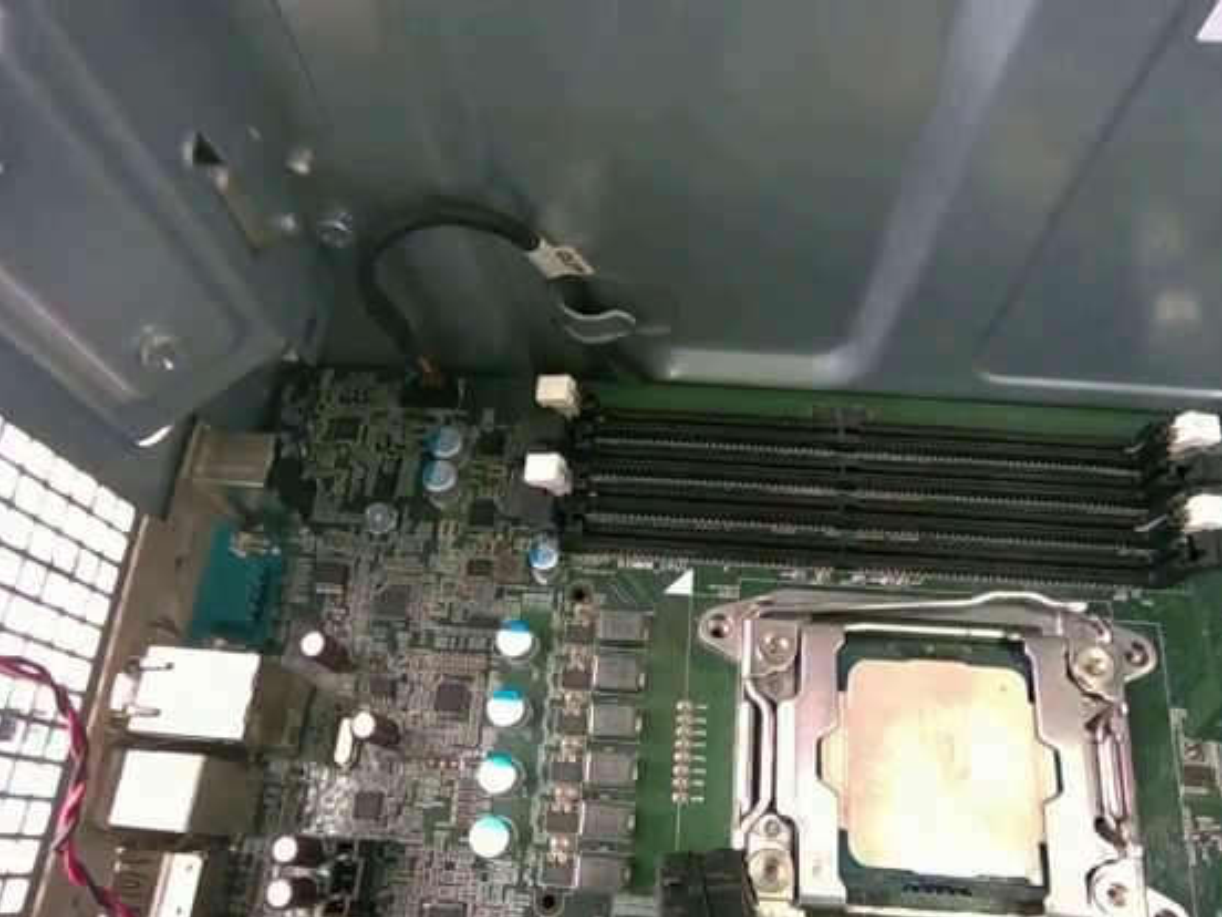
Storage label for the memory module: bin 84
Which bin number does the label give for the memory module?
Bin 84

What's the actual width across the cpu at (x=935, y=765)? [inches] Just the number.
1.9

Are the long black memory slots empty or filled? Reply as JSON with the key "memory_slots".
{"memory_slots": "empty"}

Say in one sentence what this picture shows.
It shows the inside of a computer case, with a green circuit board fixed against grey metal panels.

please estimate depth for the cpu at (x=935, y=765)
[inches] Just the number.
7.1

How far is the metal-framed socket at (x=941, y=639) to the cpu at (x=935, y=765)? [inches] Just the number.
1.1

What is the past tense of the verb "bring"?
Brought

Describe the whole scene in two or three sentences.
A green motherboard sits inside a grey metal computer case, with a processor held in a metal frame at the lower right and long black memory slots above it. Ports and small components fill the left side of the board, next to a perforated metal panel. A black cable with a white label loops up from the board, and a twisted red and dark wire hangs at the lower left.

